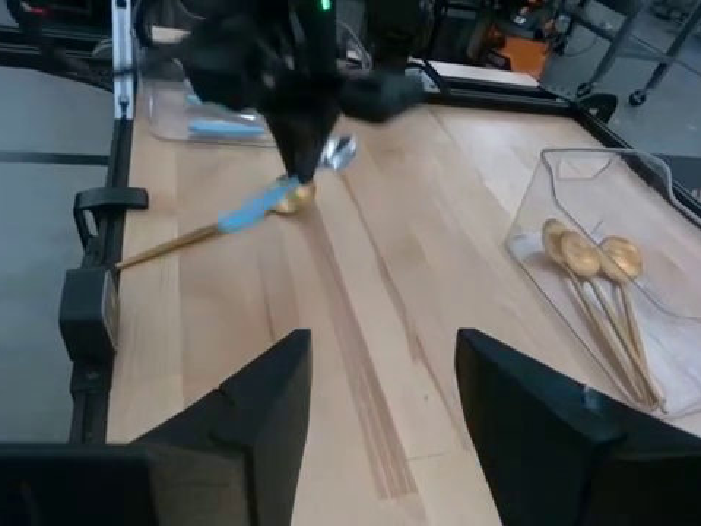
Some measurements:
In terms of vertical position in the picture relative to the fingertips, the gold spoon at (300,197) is further up.
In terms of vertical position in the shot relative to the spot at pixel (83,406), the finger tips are further up.
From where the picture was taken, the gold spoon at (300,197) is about 18.3in away.
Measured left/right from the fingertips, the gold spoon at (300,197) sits 1.9in left.
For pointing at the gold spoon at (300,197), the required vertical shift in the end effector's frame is down.
